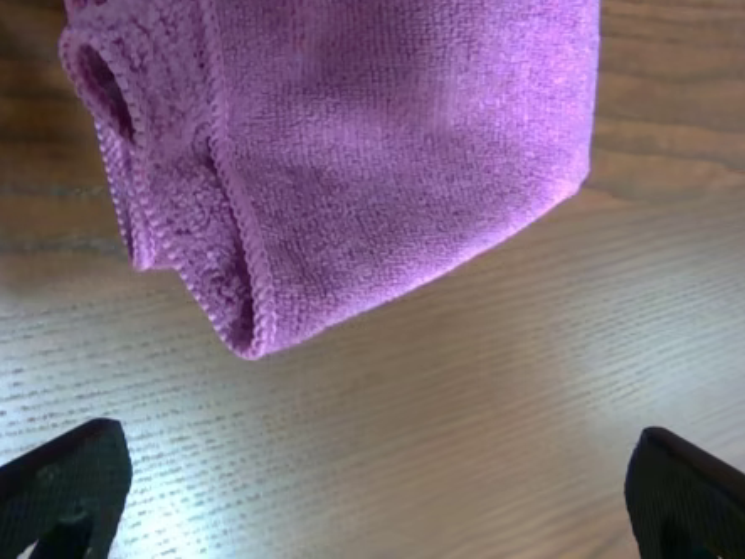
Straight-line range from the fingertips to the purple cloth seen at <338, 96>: 8.4 cm.
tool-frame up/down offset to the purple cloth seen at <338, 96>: 4.8 cm up.
